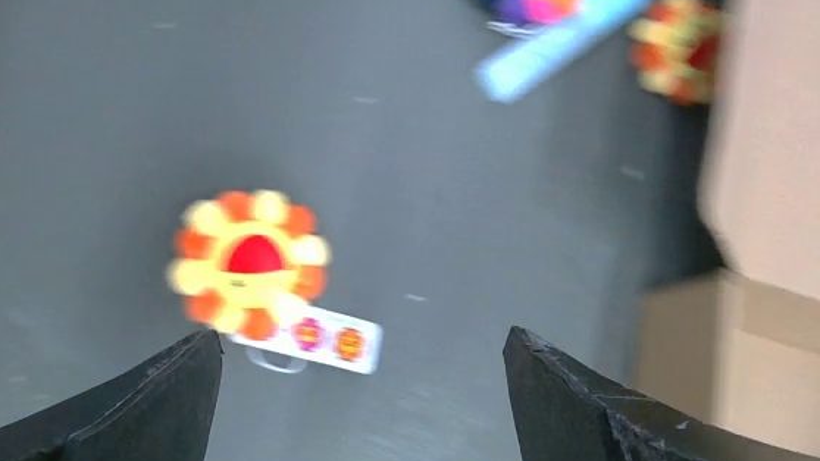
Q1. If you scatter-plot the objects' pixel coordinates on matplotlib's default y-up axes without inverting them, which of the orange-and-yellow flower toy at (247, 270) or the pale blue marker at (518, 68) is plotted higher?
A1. the orange-and-yellow flower toy

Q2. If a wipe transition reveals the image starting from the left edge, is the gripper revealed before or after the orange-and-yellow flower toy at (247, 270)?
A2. after

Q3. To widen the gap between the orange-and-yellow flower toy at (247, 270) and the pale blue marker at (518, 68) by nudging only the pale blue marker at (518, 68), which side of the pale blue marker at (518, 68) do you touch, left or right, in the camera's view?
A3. left

